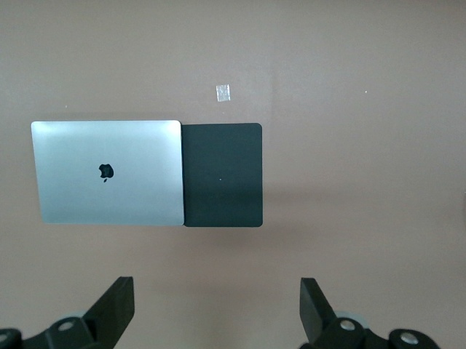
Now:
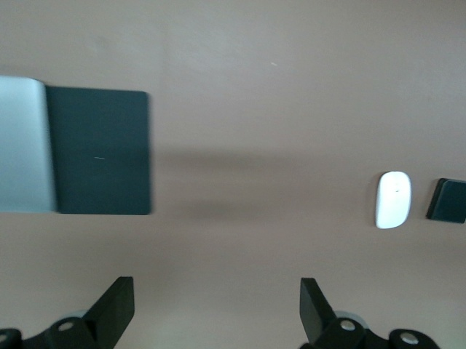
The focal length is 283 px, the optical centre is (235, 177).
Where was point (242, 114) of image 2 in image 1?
[339, 137]
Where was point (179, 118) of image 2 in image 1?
[285, 144]
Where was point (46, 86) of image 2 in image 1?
[182, 124]
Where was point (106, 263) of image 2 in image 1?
[220, 271]
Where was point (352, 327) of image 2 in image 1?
on the gripper
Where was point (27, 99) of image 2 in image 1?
[170, 136]
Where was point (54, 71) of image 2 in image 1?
[189, 113]
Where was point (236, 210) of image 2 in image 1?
[334, 223]
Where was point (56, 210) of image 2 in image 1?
[183, 223]
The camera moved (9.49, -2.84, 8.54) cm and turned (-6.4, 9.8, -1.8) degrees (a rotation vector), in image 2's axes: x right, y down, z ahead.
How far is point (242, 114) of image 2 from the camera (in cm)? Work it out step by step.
In image 1: (339, 137)
Lens distortion: small
Without the rotation = (339, 137) rotated by (6.4, -9.8, 1.8) degrees = (290, 109)
Parallax in x = 290 - 242 = 48 px
Pixels from centre = 290 - 235 = 55 px
Depth = (focal length * move right - pixels from centre * move ahead) / parallax = (283 * 9.49 - 55 * 8.54) / 48 = (2685.67 - 469.7) / 48 = 2215.97 / 48 = 46.2 cm
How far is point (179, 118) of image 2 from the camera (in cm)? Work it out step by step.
In image 1: (285, 144)
Lens distortion: small
Without the rotation = (285, 144) rotated by (6.4, -9.8, 1.8) degrees = (238, 113)
Parallax in x = 238 - 179 = 59 px
Pixels from centre = 238 - 235 = 3 px
Depth = (focal length * move right - pixels from centre * move ahead) / parallax = (283 * 9.49 - 3 * 8.54) / 59 = (2685.67 - 25.62) / 59 = 2660.05 / 59 = 45.1 cm
